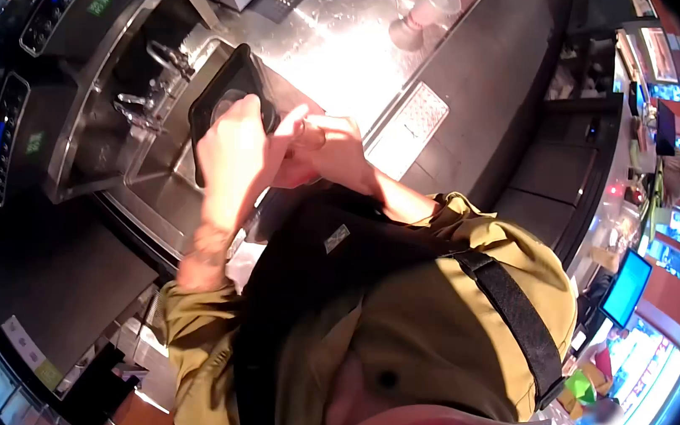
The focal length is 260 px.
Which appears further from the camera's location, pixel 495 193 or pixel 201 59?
pixel 495 193

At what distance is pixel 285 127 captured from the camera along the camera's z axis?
248 millimetres

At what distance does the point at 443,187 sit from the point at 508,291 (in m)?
1.301

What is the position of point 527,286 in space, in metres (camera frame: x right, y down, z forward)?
(0.153, 0.059, 0.164)

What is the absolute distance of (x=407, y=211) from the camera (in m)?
0.359

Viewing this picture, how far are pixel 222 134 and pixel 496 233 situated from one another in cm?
28.0

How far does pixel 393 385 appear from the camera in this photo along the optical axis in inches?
5.25

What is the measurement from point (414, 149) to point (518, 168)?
0.770 meters

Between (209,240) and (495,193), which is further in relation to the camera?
(495,193)

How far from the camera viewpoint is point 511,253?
203 mm

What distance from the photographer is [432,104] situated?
1362 millimetres

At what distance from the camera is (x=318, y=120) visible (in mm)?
296

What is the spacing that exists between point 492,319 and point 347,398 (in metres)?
0.121

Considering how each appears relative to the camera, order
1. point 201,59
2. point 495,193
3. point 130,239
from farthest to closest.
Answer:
point 495,193 → point 130,239 → point 201,59

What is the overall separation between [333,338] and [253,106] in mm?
219

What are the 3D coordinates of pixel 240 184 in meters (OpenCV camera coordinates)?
(-0.094, -0.027, 0.231)

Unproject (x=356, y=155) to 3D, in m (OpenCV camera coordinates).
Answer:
(0.020, -0.069, 0.307)

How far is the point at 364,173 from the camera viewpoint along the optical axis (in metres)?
0.315

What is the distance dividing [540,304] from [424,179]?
4.251ft

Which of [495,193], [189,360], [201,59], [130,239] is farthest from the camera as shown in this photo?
[495,193]

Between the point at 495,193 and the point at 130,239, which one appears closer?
the point at 130,239

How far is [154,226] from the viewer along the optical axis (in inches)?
20.66

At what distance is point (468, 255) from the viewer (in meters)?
0.222
